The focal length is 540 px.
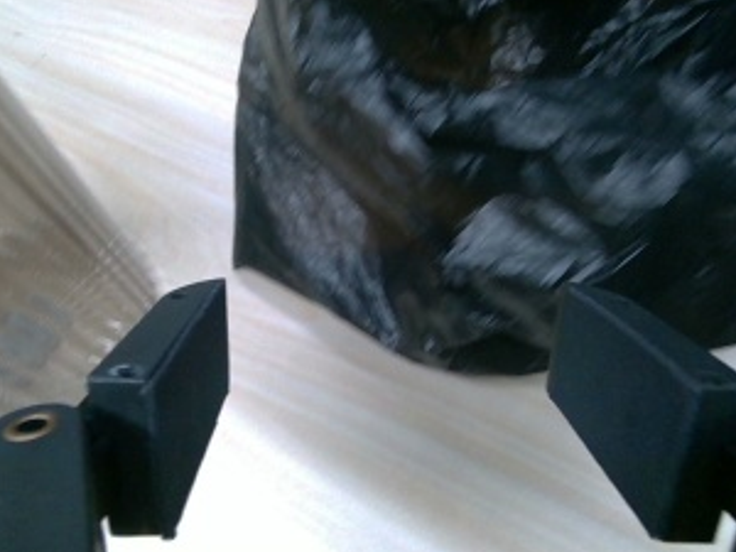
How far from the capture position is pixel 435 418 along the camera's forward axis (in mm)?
254

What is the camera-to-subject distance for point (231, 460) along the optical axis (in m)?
0.254

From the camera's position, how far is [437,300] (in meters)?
0.211

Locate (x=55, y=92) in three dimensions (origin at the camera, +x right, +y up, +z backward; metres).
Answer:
(-0.236, 0.139, -0.387)

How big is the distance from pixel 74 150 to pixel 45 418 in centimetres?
35.3

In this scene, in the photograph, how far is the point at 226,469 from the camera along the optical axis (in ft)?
0.828

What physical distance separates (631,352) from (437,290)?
0.128m

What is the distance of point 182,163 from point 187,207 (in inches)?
1.43

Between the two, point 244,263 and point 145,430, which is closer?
point 145,430

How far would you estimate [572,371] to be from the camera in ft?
0.313

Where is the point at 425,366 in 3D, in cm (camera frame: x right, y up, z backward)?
(2.8, -4.5, -26.6)

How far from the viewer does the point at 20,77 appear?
0.399 m

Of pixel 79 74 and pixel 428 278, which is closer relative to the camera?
pixel 428 278

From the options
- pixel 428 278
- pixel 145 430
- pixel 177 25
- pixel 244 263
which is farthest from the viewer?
pixel 177 25

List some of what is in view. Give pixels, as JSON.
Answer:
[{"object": "bag", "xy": [577, 165]}]

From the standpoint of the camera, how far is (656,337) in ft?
0.263

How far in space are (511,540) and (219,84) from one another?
1.080ft

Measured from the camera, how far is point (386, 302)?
0.250m
